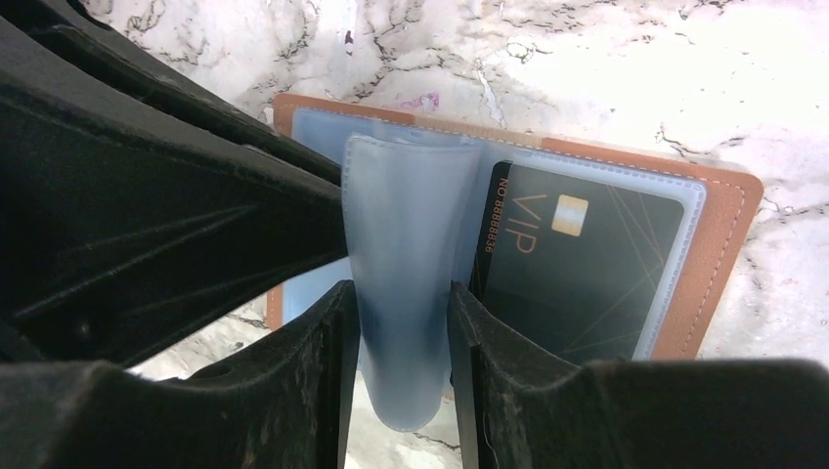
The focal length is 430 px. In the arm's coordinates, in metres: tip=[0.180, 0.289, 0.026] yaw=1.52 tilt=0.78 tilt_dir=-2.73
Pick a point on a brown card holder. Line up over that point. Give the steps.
Brown card holder: at (735, 188)
Going straight down, the gripper lands at: (402, 290)
Offset right in the picture ≈ 0.096 m
Offset up in the picture ≈ 0.038 m
Picture right, in the arm's axes = (cos(yaw), sin(yaw)) = (cos(1.52), sin(1.52)) = (0.051, 0.999)
Picture up, in the arm's axes = (-sin(yaw), cos(yaw)) = (-0.999, 0.051)
Move = offset right × picture right + offset up × picture up = 0.096 × (0.051, 0.999) + 0.038 × (-0.999, 0.051) = (-0.033, 0.098) m
New position = tip + move = (0.180, 0.289) + (-0.033, 0.098) = (0.147, 0.387) m
Distance to move = √((-0.033)² + 0.098²) = 0.103 m
Lined up to begin with (within 0.02 m)? 0.103 ≥ 0.02, so no
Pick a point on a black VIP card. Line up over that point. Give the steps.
Black VIP card: at (577, 238)
Going straight down, the gripper lands at: (402, 290)
Offset right in the picture ≈ 0.057 m
Offset up in the picture ≈ 0.022 m
Picture right, in the arm's axes = (cos(yaw), sin(yaw)) = (cos(1.52), sin(1.52)) = (0.051, 0.999)
Picture up, in the arm's axes = (-sin(yaw), cos(yaw)) = (-0.999, 0.051)
Move = offset right × picture right + offset up × picture up = 0.057 × (0.051, 0.999) + 0.022 × (-0.999, 0.051) = (-0.019, 0.058) m
New position = tip + move = (0.180, 0.289) + (-0.019, 0.058) = (0.161, 0.347) m
Distance to move = √((-0.019)² + 0.058²) = 0.061 m
Lined up to begin with (within 0.02 m)? 0.061 ≥ 0.02, so no
